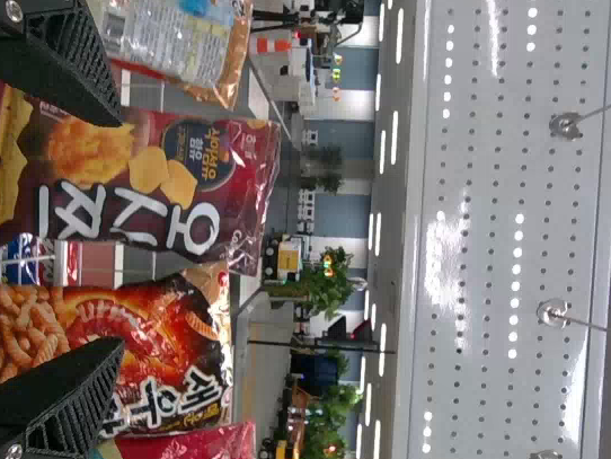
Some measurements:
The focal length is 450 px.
How far does the perforated panel at <506, 187> lie from the point of view of this shot?
Answer: 0.419m
Say the depth of the surface at <212, 262>.
Answer: 0.419m
Compute the norm of the vector from the surface at <513, 268> to the perforated panel at <506, 187>.
Answer: 0.077m
The surface at <221, 298> is how far from the camera?
Answer: 0.417m
